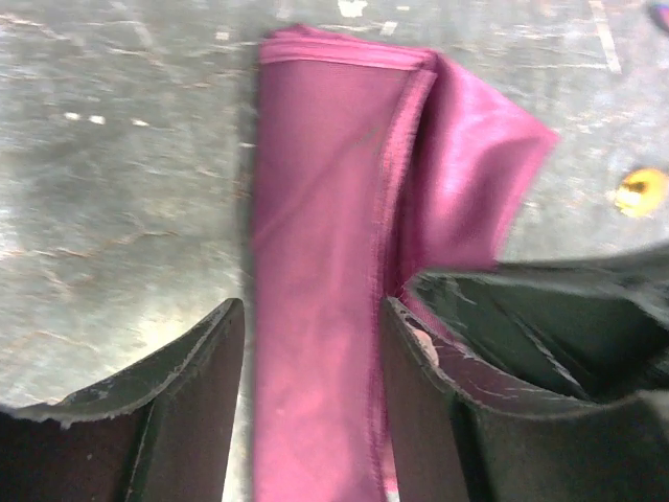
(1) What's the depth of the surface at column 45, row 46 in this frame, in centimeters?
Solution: about 13.4 centimeters
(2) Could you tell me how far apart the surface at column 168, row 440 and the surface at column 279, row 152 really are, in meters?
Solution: about 0.136 meters
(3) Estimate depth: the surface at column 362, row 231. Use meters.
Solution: about 0.205 meters
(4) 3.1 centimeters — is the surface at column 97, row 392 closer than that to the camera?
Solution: no
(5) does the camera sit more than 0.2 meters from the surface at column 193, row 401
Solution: no
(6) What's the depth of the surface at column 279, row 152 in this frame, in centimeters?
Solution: about 18.5 centimeters
